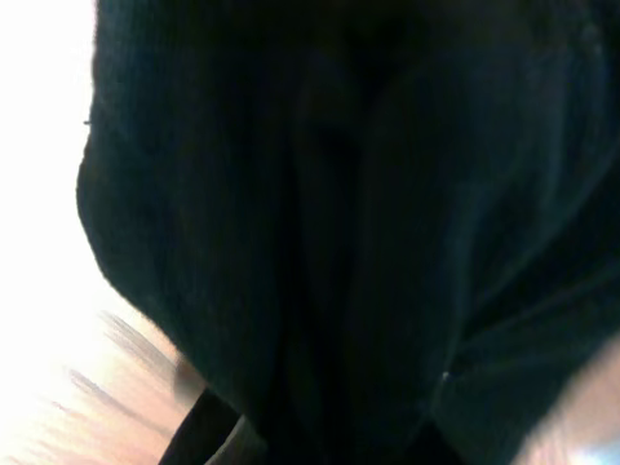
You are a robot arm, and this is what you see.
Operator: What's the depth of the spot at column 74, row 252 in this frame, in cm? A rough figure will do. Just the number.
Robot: 9
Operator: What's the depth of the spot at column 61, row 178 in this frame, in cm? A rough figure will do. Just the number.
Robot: 9
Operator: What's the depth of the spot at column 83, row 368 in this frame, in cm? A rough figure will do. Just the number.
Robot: 11
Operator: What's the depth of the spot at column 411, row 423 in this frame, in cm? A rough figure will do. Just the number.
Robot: 6
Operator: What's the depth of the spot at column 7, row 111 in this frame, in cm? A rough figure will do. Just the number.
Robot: 8
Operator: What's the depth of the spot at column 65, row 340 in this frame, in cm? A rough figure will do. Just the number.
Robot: 11
